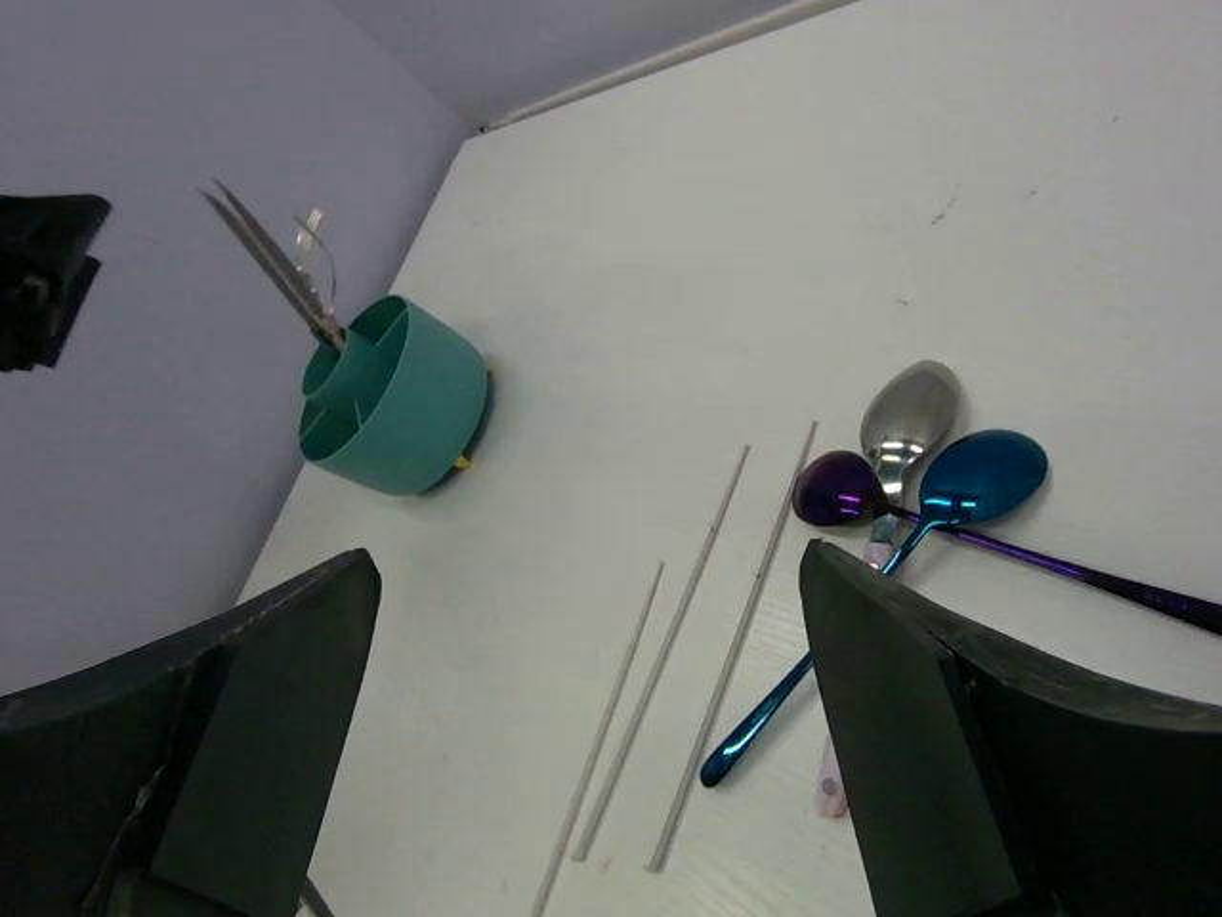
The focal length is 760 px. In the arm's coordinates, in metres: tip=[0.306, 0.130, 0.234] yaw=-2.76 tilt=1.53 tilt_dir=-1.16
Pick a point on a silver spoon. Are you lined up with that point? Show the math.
Silver spoon: pixel (909, 415)
Going straight down, the gripper lands at: (967, 774)
Error right in the image ≈ 0.023 m, ignoring height (the point only appears left of the landing spot because of the viewpoint)
Error up in the image ≈ 0.149 m
Image right, in the arm's axes = (cos(yaw), sin(yaw)) = (cos(-2.76), sin(-2.76)) = (-0.928, -0.372)
Image up, in the arm's axes = (-sin(yaw), cos(yaw)) = (0.372, -0.928)
Move = error right × image right + error up × image up = 0.023 × (-0.928, -0.372) + 0.149 × (0.372, -0.928) = (0.034, -0.147) m
Target = tip + move = (0.306, 0.130) + (0.034, -0.147) = (0.340, -0.017) m
Distance to move = √(0.034² + (-0.147)²) = 0.151 m
Lined up (within 0.02 m)? 0.151 ≥ 0.02, so no
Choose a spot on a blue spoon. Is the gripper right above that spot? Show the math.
Blue spoon: pixel (986, 472)
Going straight down, the gripper lands at: (967, 774)
Error right in the image ≈ 0.044 m
Error up in the image ≈ 0.107 m
Image right, in the arm's axes = (cos(yaw), sin(yaw)) = (cos(-2.76), sin(-2.76)) = (-0.928, -0.372)
Image up, in the arm's axes = (-sin(yaw), cos(yaw)) = (0.372, -0.928)
Move = error right × image right + error up × image up = 0.044 × (-0.928, -0.372) + 0.107 × (0.372, -0.928) = (-0.001, -0.116) m
Target = tip + move = (0.306, 0.130) + (-0.001, -0.116) = (0.305, 0.014) m
Distance to move = √((-0.001)² + (-0.116)²) = 0.116 m
Lined up (within 0.02 m)? 0.116 ≥ 0.02, so no
